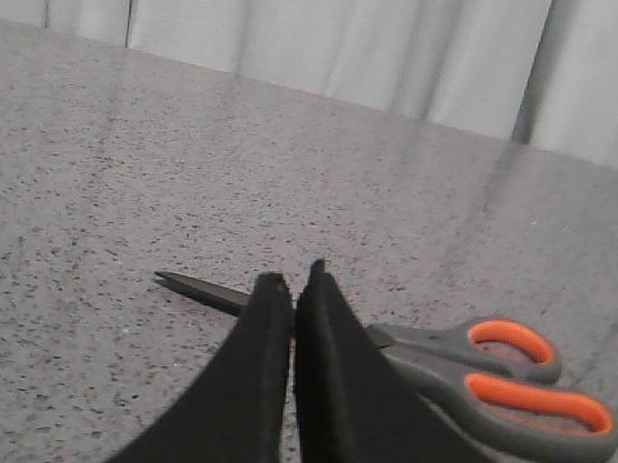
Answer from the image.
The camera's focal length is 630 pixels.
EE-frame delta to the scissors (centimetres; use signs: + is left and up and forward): -8.3, -11.7, +10.8
